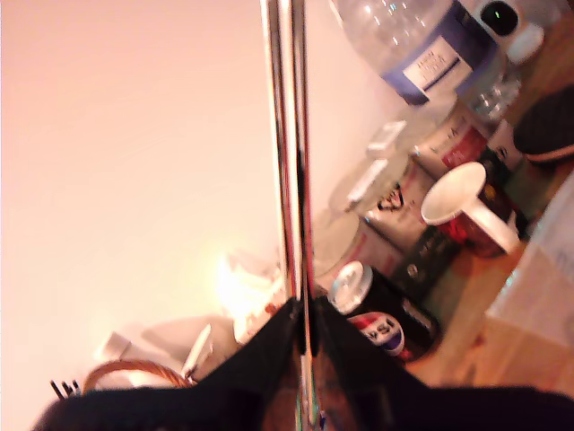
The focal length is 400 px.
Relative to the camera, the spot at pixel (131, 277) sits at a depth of 62.4 cm.
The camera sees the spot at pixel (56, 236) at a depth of 59.2 cm.
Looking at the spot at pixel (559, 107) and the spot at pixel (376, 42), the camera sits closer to the spot at pixel (559, 107).
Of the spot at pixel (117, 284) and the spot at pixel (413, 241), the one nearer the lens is the spot at pixel (413, 241).
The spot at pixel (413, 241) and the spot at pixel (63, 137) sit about 50.3 cm from each other.
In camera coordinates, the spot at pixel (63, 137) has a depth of 58.0 cm.
